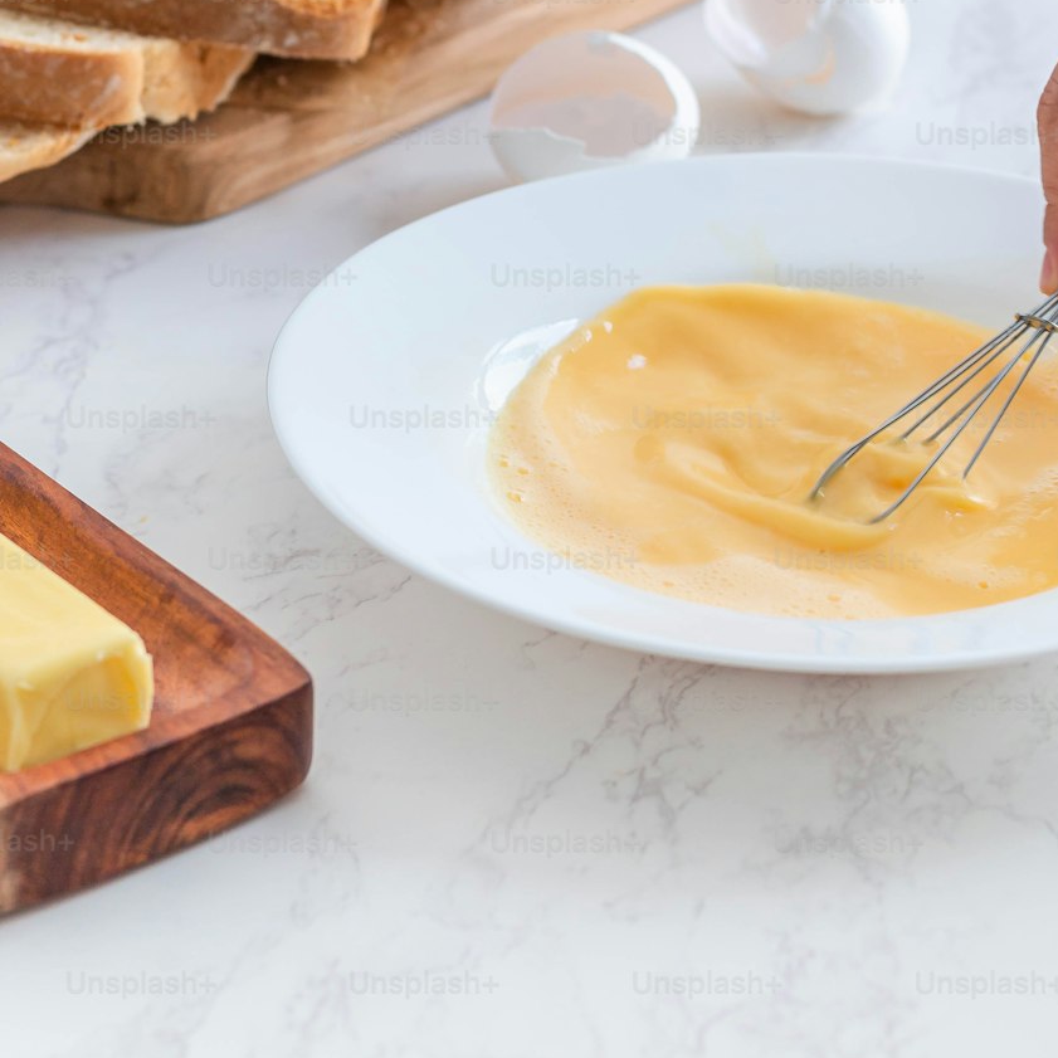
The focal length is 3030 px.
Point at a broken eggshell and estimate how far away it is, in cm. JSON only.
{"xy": [591, 107], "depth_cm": 64.8}
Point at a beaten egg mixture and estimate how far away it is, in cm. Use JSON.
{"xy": [756, 434], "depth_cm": 55.2}
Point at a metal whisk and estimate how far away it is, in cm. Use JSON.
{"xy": [989, 374], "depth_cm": 56.9}
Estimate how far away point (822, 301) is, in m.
0.588
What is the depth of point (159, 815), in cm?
48.3
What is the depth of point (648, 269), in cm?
59.6
